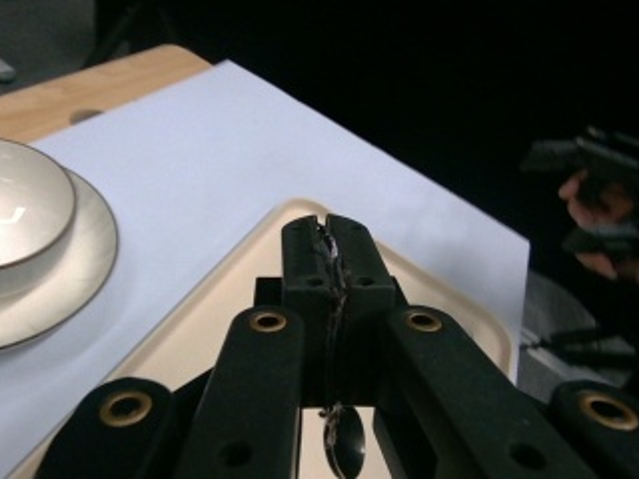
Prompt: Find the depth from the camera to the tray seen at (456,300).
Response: 46.0 centimeters

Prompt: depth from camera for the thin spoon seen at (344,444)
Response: 8.5 centimeters

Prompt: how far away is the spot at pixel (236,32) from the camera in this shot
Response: 134.3 centimeters

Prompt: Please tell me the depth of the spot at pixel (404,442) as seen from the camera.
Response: 7.1 centimeters

